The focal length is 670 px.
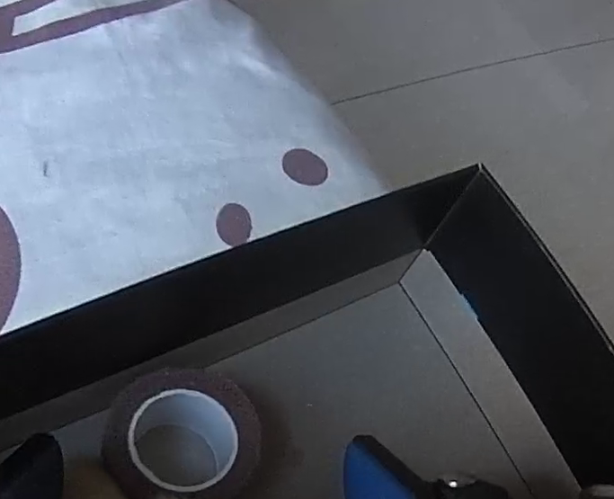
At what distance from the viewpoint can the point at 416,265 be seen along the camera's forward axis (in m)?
0.243

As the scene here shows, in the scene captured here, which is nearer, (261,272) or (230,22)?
(261,272)

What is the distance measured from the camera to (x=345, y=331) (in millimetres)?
233

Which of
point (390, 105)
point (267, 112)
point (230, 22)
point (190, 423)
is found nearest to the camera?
point (190, 423)

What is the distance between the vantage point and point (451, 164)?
1.865ft

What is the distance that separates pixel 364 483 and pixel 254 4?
22.80 inches

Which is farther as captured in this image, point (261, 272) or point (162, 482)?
point (261, 272)

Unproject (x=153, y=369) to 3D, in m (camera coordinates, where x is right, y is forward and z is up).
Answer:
(-0.044, 0.187, -0.035)

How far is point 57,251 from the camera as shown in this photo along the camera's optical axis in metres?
0.223

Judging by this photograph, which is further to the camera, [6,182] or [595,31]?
[595,31]

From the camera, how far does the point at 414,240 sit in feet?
0.740

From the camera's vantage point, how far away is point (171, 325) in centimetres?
17.5

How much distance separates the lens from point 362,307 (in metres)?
0.239

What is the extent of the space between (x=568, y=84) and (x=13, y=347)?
699 millimetres

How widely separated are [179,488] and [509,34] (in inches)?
27.30

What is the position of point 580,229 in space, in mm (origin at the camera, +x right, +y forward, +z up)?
(250, 574, 20)

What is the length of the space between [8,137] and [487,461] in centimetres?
22.0

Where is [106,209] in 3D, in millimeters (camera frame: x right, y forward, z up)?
(-73, 238, 15)

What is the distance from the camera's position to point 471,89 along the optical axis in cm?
63.8

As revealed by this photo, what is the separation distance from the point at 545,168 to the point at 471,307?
426 mm

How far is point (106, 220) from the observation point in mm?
236

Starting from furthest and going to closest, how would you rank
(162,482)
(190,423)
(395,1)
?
(395,1) → (190,423) → (162,482)

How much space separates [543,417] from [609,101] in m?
0.615
